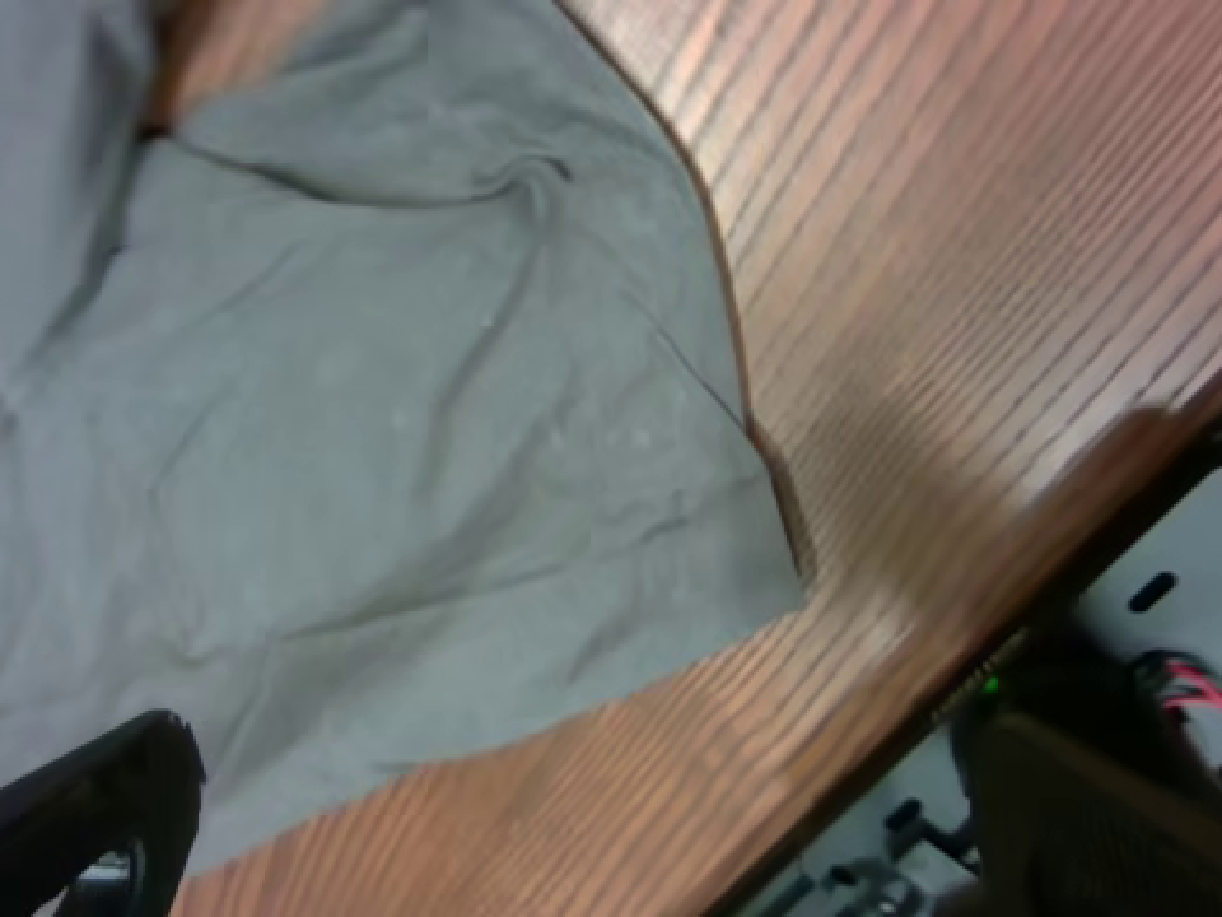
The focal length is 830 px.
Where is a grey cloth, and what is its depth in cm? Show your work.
Pixel: (266, 454)
Edge pixels: (287, 67), (287, 826)
Apparent span = 826 − 67 = 759 px
Real span ≈ 32.6 cm
Depth = focal length × real span ÷ apparent span = 830 × 32.6 ÷ 759 = 35.6 cm
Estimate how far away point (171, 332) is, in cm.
33.3
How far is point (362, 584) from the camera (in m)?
0.346
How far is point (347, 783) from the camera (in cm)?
36.9
